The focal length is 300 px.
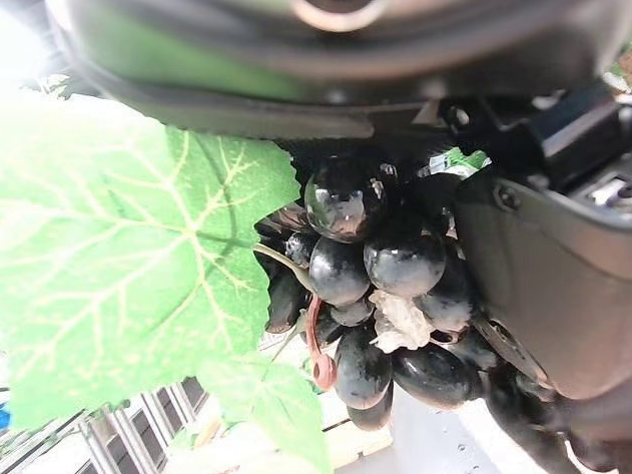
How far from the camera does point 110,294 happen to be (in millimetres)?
69

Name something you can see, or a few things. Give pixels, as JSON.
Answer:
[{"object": "grapes", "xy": [404, 263]}, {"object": "green leaf", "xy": [125, 258]}]

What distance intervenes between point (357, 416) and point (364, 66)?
0.400ft

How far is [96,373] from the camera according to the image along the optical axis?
0.219ft

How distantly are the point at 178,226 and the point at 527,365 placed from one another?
0.328 feet

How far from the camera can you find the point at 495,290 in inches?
3.00

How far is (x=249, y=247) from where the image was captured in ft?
0.279

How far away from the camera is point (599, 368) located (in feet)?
0.211

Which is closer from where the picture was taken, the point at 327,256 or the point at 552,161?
the point at 552,161

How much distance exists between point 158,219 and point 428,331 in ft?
0.267

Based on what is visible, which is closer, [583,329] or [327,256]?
[583,329]

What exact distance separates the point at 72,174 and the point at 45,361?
0.039 meters

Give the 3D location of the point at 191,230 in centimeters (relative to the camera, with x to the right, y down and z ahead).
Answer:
(-3.1, -0.1, 7.7)

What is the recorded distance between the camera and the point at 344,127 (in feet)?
0.205

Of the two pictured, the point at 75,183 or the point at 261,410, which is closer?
the point at 75,183

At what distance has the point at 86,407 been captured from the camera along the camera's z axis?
6.6 centimetres

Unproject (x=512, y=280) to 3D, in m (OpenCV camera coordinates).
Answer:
(0.046, 0.010, 0.069)

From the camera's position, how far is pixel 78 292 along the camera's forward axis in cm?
6.6
